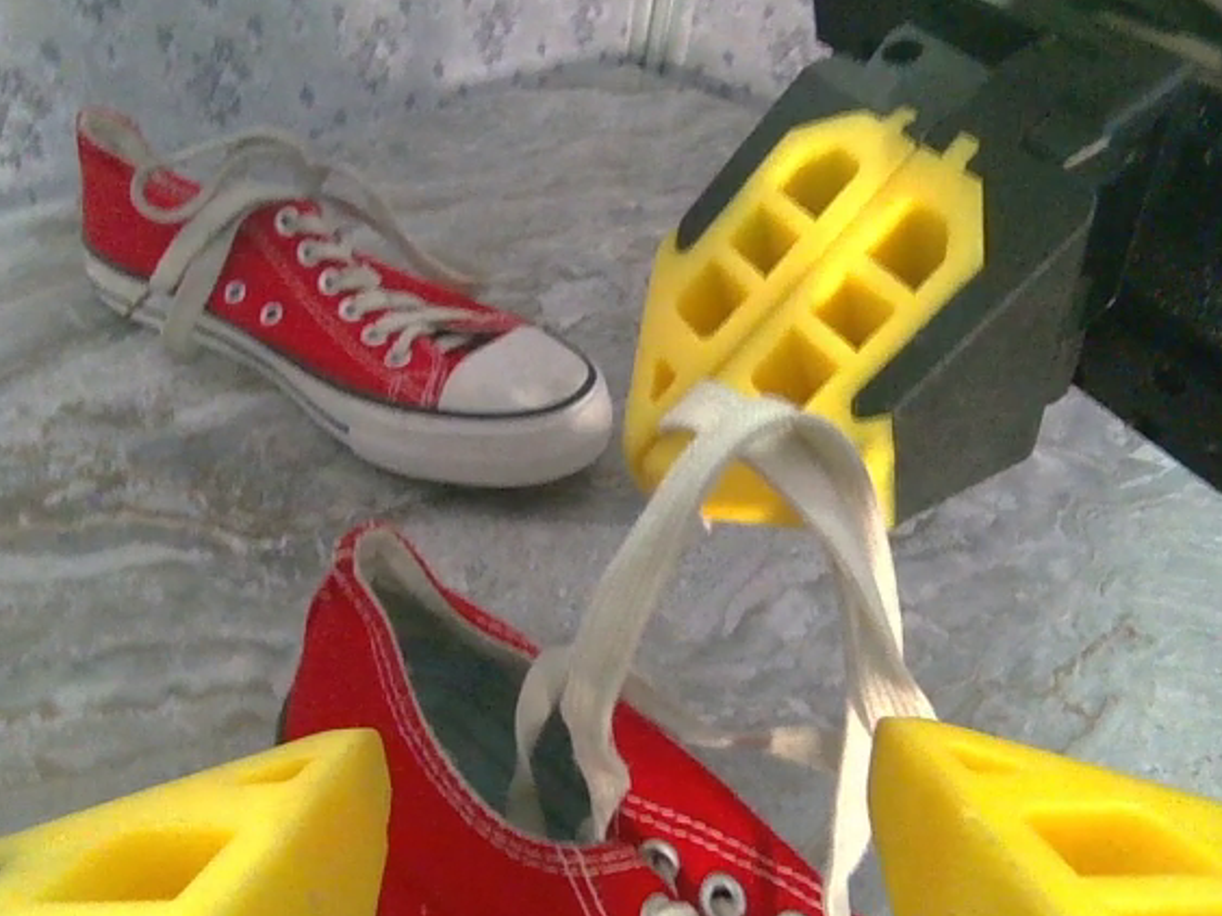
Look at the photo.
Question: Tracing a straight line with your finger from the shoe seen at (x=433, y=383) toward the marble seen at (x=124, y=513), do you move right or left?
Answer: Left

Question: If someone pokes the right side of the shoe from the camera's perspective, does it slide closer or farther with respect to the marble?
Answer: Closer

